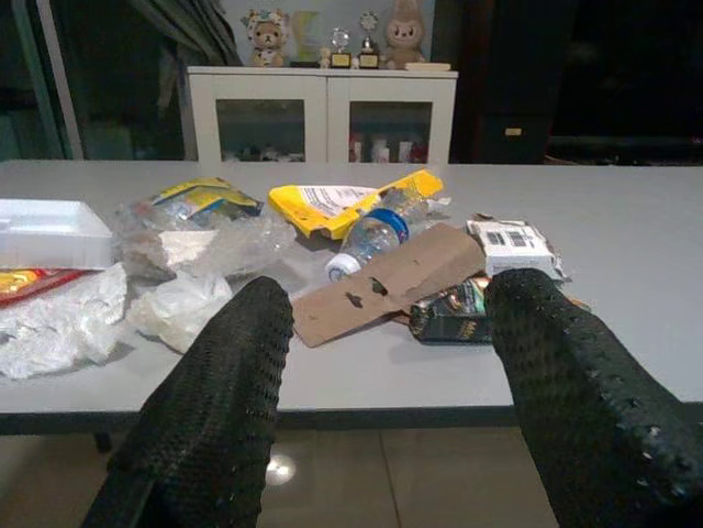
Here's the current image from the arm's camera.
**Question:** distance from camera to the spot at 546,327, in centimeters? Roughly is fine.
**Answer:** 8 centimeters.

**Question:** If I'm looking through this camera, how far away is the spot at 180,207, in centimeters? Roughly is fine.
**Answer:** 47 centimeters.

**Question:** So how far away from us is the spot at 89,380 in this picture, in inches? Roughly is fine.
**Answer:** 11 inches.

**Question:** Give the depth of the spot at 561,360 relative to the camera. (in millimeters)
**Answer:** 70 millimeters.

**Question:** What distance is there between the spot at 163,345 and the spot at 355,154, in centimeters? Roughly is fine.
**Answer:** 117 centimeters.

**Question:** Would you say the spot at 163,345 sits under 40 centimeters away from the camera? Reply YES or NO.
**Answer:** YES.

